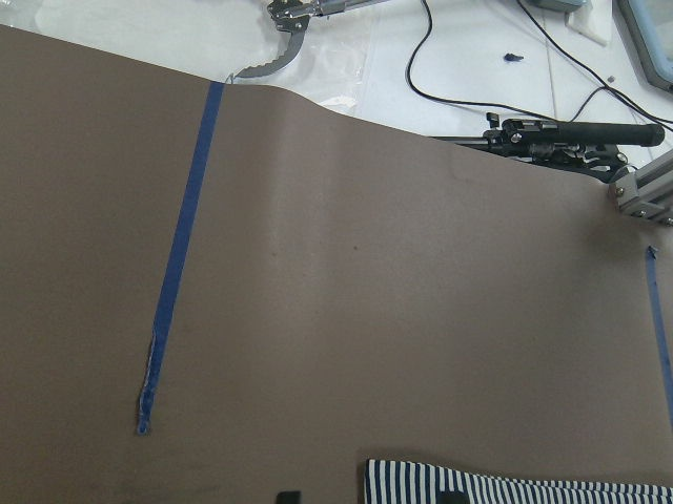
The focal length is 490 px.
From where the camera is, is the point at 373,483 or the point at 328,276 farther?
the point at 328,276

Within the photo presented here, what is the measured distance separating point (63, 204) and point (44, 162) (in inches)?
1.29

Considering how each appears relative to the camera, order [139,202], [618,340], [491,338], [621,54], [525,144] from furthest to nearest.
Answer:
[621,54], [525,144], [618,340], [491,338], [139,202]

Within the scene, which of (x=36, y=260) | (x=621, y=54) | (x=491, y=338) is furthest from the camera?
(x=621, y=54)

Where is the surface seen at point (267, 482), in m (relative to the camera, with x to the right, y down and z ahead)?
(-0.041, 0.134, 0.288)

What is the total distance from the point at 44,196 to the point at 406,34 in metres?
0.471

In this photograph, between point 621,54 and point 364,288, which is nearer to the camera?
point 364,288

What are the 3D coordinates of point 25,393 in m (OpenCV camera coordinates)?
(-0.172, 0.077, 0.269)

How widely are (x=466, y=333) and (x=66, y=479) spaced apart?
269 mm

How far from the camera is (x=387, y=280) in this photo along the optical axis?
0.359m

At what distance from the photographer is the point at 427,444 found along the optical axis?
32.5 cm

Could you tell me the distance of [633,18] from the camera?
74.0 cm

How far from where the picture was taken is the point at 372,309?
0.348 metres

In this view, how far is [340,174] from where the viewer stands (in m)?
0.380

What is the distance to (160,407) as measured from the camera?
0.286 m

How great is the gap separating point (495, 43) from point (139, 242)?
55.1 centimetres

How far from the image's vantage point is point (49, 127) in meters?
0.327

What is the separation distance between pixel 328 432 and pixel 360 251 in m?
0.128

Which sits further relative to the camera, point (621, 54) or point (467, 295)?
point (621, 54)

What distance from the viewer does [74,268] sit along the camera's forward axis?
300mm

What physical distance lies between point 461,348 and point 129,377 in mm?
224

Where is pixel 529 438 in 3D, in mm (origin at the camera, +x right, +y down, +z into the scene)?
(137, 131, 348)

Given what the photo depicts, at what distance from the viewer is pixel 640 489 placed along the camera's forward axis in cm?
35.0
